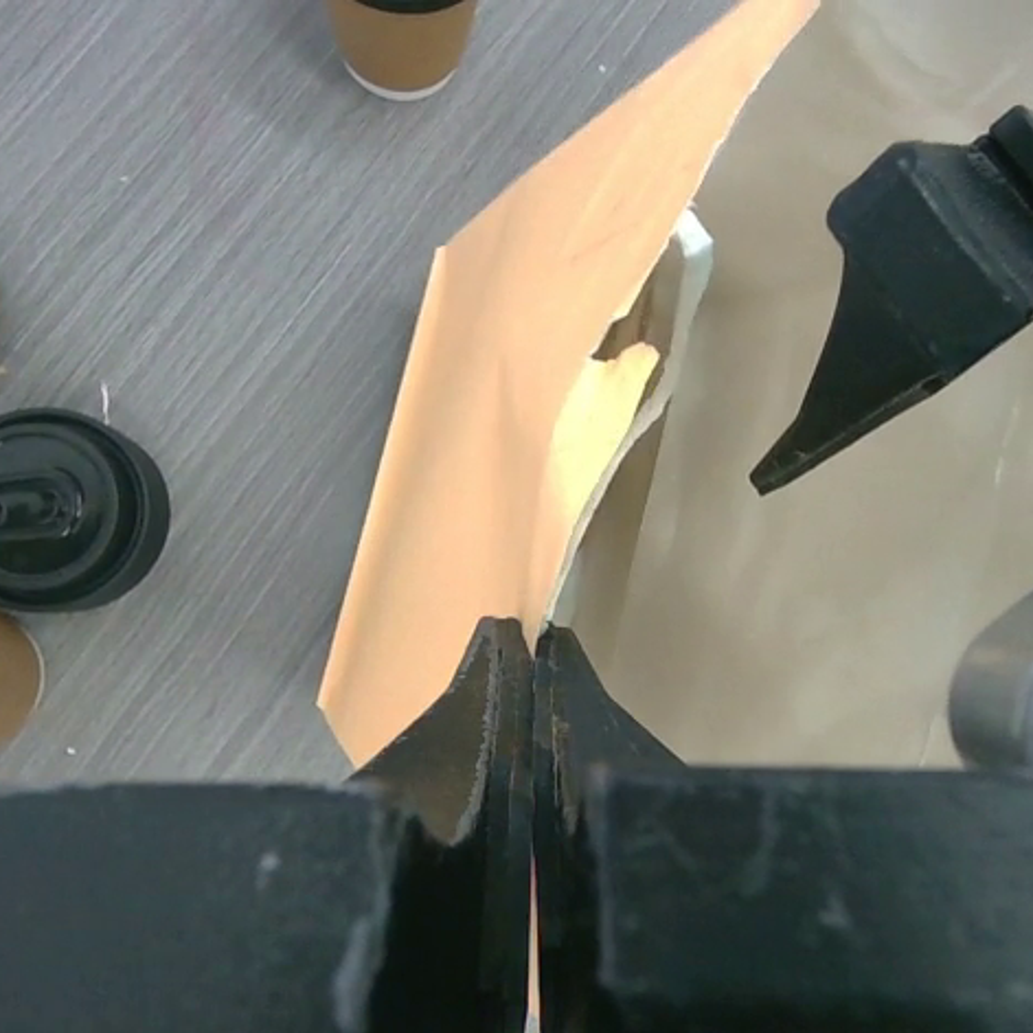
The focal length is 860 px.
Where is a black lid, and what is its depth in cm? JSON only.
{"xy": [51, 505], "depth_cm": 35.9}
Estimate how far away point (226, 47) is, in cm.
42.8
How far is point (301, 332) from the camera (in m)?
0.42
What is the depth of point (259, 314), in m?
0.42
